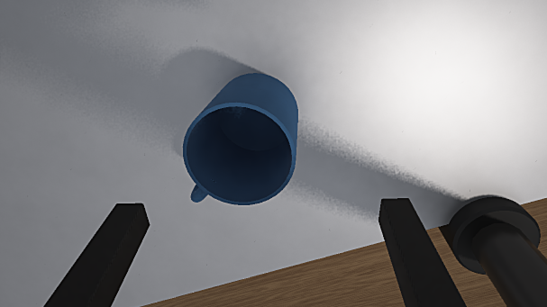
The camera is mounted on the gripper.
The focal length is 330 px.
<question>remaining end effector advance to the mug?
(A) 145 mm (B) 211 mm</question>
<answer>B</answer>
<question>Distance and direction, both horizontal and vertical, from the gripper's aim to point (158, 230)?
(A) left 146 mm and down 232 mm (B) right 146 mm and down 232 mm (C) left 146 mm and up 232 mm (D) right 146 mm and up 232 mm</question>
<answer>A</answer>
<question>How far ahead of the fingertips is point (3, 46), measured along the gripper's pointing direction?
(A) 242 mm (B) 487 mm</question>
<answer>A</answer>
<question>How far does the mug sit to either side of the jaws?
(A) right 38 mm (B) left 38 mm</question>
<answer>B</answer>
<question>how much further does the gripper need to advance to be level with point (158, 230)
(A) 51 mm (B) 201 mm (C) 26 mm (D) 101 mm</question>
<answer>B</answer>
